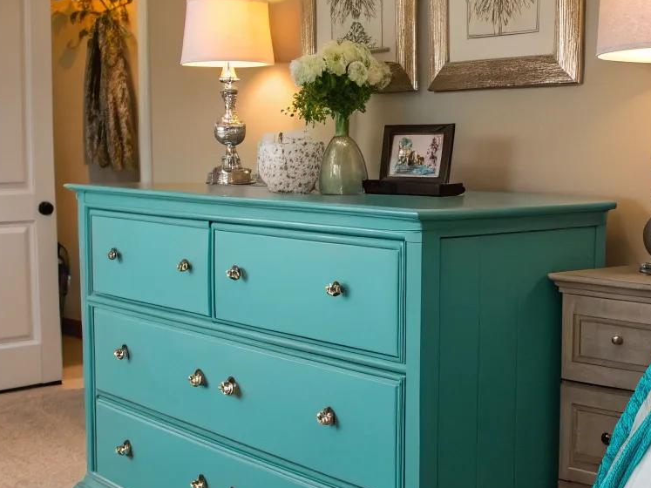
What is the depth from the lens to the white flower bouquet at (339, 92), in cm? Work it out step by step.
Opposite edges: (291, 77), (391, 77)
Actual size across the line of sight ≈ 25.9 cm
Size in the image = 391 − 291 = 100 px
Focal length ≈ 1000 px
Distance = focal length × actual size ÷ size in the image = 1000 × 25.9 ÷ 100 = 259.0 cm
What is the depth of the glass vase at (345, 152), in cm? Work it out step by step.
Opposite edges: (343, 118), (342, 195)
Actual size across the line of sight ≈ 19.8 cm
Size in the image = √((343 − 342)² + (195 − 118)²) = 77 px
Distance = focal length × actual size ÷ size in the image = 1000 × 19.8 ÷ 77 = 257.1 cm
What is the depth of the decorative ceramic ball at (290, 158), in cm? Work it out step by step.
Opposite edges: (257, 162), (321, 162)
Actual size across the line of sight ≈ 17.0 cm
Size in the image = 321 − 257 = 64 px
Distance = focal length × actual size ÷ size in the image = 1000 × 17.0 ÷ 64 = 265.6 cm
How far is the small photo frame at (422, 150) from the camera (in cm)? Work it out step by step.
Opposite edges: (381, 153), (452, 153)
Actual size across the line of sight ≈ 19.1 cm
Size in the image = 452 − 381 = 71 px
Distance = focal length × actual size ÷ size in the image = 1000 × 19.1 ÷ 71 = 269.0 cm
